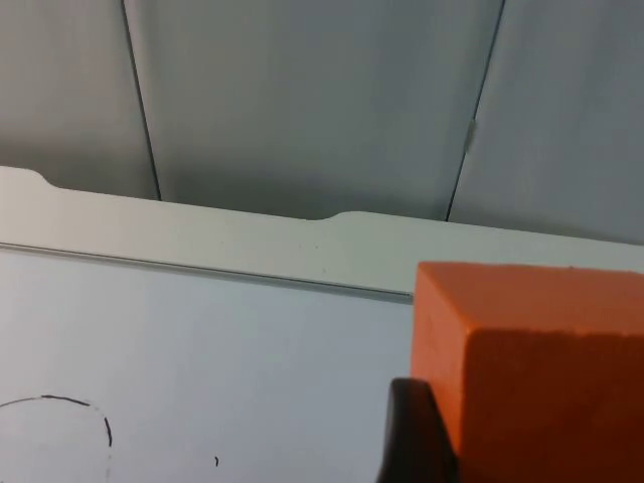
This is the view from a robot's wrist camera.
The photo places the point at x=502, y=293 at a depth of 107 millimetres.
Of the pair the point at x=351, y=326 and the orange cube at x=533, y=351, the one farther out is the point at x=351, y=326.
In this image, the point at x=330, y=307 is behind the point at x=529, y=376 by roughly 567 millimetres.
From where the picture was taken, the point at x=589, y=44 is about 616 millimetres away.
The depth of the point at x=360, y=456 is 535 millimetres.
